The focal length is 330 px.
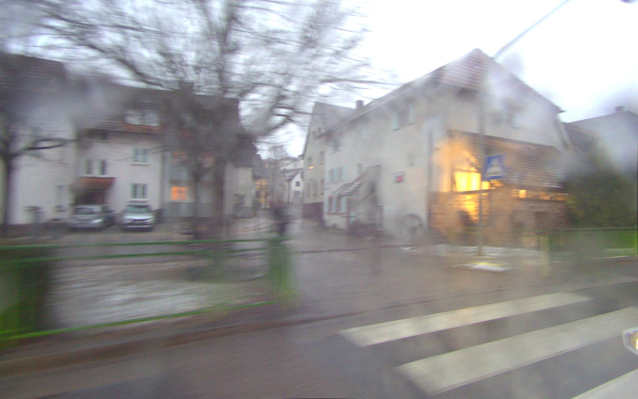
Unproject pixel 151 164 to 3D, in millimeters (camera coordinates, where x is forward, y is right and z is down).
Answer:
(25320, -13172, -2806)

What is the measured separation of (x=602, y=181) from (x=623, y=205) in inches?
47.9

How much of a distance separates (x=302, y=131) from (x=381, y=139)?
36.0ft

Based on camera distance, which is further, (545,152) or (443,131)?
(545,152)

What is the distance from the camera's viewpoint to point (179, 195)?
25987mm

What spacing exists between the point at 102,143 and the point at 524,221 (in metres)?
27.5

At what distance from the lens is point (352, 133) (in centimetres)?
2315

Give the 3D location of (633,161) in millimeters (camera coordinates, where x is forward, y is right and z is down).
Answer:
(13520, 12892, -1612)

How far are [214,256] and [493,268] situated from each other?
6446 millimetres

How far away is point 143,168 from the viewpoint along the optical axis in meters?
25.1

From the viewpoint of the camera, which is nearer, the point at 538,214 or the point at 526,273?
the point at 526,273

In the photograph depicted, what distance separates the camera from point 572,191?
1450 cm

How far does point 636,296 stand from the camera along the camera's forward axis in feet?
43.2

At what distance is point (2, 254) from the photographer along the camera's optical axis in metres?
3.14

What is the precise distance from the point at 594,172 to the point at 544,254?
30.1 feet

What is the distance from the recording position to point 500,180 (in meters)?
9.83

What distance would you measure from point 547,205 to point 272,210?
13.7 metres

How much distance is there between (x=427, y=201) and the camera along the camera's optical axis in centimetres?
1601

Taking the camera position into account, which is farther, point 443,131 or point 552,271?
point 443,131

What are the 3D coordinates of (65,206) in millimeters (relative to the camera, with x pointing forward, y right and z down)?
(21880, -17111, 332)

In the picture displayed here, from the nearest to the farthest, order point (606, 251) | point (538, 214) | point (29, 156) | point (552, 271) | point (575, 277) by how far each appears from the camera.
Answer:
point (575, 277) < point (552, 271) < point (606, 251) < point (538, 214) < point (29, 156)

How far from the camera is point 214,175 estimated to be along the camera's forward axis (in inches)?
268

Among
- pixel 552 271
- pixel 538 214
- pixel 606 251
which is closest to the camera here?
pixel 552 271
